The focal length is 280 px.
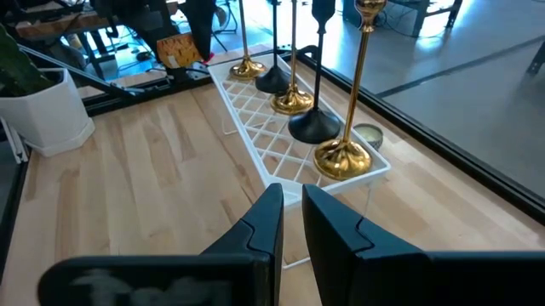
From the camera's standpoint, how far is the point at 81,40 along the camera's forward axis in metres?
2.16

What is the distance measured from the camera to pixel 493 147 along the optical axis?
184.4cm

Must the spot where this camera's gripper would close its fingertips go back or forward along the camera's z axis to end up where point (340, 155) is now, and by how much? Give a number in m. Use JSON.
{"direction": "forward", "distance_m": 0.195}

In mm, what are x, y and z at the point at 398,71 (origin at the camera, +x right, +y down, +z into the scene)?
(1240, -786, 2685)

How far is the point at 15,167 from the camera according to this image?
0.56m

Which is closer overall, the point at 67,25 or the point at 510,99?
the point at 67,25

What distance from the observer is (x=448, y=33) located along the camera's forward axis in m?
3.30

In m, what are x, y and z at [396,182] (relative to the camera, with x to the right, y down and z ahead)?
(0.219, 0.052, 0.481)

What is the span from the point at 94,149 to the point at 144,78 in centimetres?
30.8

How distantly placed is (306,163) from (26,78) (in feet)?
1.84

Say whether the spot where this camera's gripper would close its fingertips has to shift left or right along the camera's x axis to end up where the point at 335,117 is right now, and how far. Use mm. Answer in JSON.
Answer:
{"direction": "right", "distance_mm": 76}

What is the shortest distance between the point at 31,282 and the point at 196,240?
0.755 feet

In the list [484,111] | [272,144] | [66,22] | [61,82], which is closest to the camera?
[272,144]

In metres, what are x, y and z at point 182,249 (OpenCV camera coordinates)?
(-0.130, 0.143, 0.410)

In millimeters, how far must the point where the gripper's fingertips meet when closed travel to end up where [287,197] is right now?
182

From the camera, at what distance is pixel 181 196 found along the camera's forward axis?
485 millimetres

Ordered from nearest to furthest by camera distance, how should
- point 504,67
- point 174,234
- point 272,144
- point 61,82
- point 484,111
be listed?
point 272,144, point 174,234, point 61,82, point 484,111, point 504,67

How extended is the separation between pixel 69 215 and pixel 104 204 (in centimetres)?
5.6

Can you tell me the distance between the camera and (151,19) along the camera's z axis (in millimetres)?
357

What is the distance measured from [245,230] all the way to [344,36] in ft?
11.73

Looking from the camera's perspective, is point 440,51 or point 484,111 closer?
point 484,111

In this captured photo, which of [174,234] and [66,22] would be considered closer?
[174,234]

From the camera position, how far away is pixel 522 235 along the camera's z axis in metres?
0.40

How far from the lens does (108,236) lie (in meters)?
0.43

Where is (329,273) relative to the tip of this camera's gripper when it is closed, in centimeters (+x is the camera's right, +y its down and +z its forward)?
(0.6, 1.5, -3.2)

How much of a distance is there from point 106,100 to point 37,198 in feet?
1.00

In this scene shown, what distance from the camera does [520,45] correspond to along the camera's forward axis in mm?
2946
